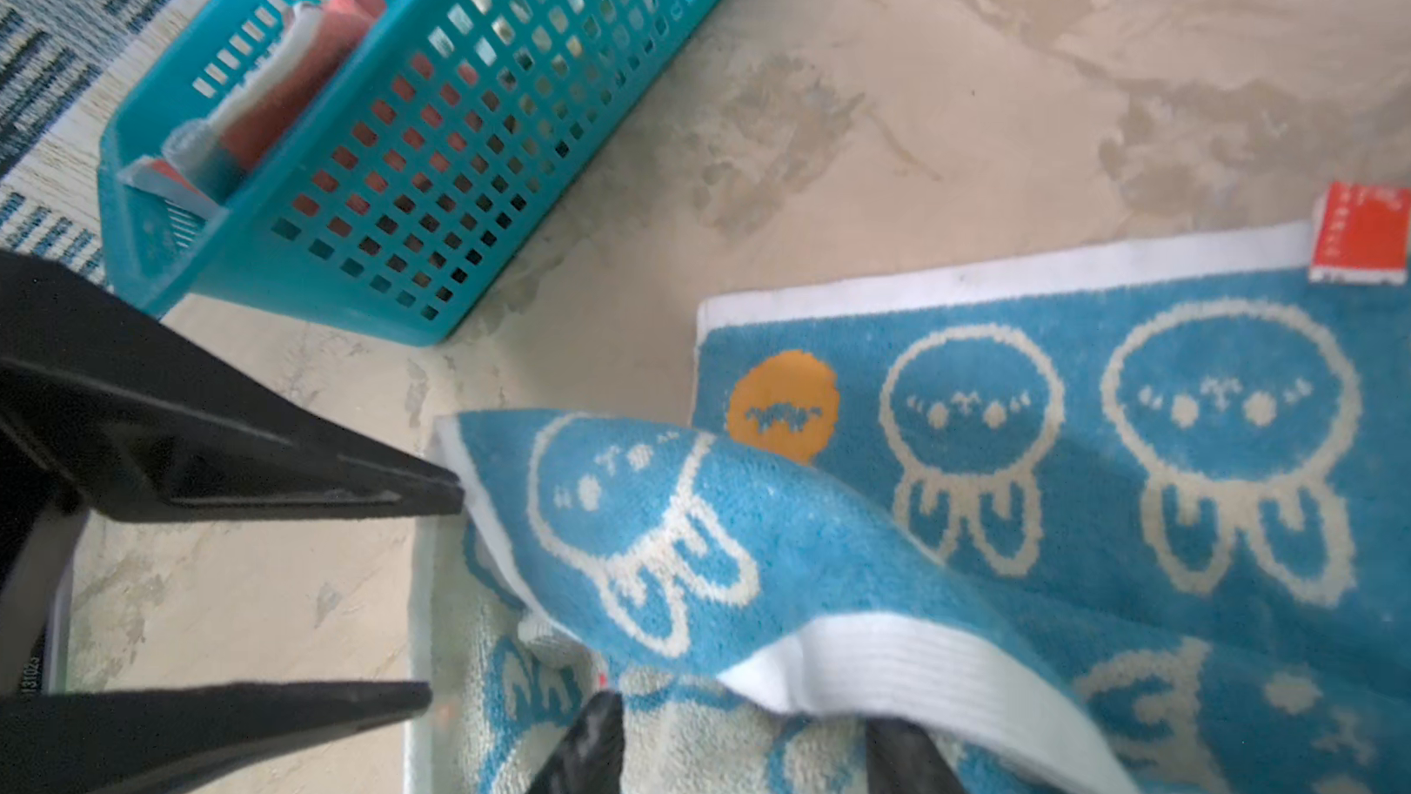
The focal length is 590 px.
What's the real length of the red tag seen at <1360, 254>, longest dimension?
A: 0.5 inches B: 0.3 inches C: 0.9 inches
Answer:
C
what is distance of the red tag seen at <1360, 254> to the camera
A: 3.2 inches B: 5.4 inches C: 1.9 inches
Answer:
B
Could you estimate how far the towel seen at <1151, 511> is from the camera?
A: 5.7 inches B: 10.7 inches
Answer:
A
